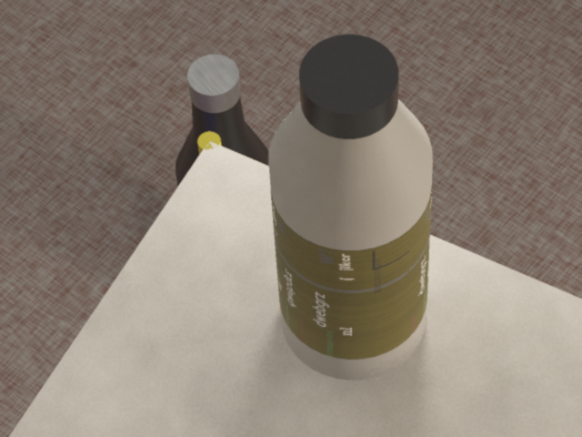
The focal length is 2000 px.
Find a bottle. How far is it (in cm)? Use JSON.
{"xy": [351, 213], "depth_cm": 61.8}
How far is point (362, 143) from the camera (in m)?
0.606
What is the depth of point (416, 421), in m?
0.694
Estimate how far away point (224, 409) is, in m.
0.700
